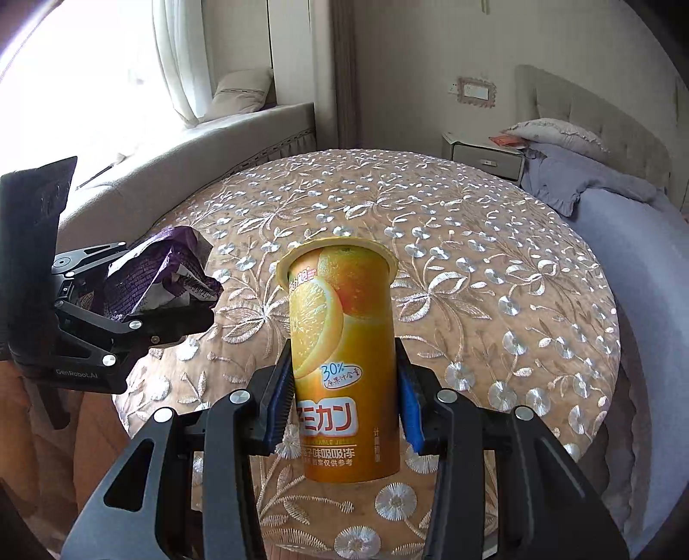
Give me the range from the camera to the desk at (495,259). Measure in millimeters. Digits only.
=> 274
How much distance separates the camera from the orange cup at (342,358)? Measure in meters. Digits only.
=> 0.085
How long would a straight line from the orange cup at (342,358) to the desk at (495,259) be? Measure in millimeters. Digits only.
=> 266
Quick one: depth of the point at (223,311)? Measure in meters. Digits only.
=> 0.236
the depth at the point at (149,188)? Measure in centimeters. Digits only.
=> 39.5
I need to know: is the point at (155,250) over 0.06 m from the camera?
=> Yes.
